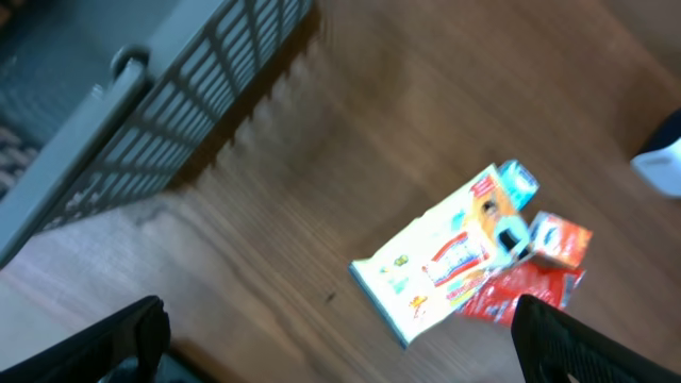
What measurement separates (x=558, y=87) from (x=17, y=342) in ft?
2.522

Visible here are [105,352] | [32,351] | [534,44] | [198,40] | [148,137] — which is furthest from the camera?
[534,44]

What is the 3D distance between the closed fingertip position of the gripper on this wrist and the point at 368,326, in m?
0.382

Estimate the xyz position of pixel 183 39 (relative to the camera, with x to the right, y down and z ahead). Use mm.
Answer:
(-89, -86, 193)

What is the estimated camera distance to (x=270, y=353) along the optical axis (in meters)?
0.435

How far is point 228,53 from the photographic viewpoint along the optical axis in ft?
0.857

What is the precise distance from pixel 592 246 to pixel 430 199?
250 millimetres

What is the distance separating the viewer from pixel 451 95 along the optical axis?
18.51 inches

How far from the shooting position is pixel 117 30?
0.403m

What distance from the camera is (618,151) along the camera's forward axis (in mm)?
497

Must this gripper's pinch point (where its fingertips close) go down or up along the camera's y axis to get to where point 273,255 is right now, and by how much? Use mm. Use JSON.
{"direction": "down", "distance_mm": 46}

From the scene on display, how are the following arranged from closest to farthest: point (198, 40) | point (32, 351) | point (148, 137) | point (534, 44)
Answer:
point (198, 40), point (148, 137), point (32, 351), point (534, 44)

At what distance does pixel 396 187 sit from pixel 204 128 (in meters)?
0.244

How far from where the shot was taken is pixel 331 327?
1.456ft

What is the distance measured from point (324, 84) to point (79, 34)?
0.954 feet

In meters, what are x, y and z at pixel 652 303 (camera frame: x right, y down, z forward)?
(0.453, 0.162, 0.498)

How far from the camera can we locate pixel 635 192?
49.9 cm

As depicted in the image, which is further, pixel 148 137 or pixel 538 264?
pixel 538 264

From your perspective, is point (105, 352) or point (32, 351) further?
point (32, 351)

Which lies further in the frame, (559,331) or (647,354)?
(647,354)

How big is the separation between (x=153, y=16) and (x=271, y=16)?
206 millimetres

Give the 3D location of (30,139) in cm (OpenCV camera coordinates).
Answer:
(-34.9, -5.9, 38.3)

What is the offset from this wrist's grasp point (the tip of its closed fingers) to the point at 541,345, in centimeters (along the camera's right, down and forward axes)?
(4.8, 0.3, -1.4)

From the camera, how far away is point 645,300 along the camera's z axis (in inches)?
19.55

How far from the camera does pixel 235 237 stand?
43.3 centimetres

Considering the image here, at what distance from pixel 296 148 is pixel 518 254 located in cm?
31.7

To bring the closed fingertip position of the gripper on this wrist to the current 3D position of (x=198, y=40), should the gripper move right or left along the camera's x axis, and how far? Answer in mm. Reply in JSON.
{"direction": "left", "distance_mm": 84}
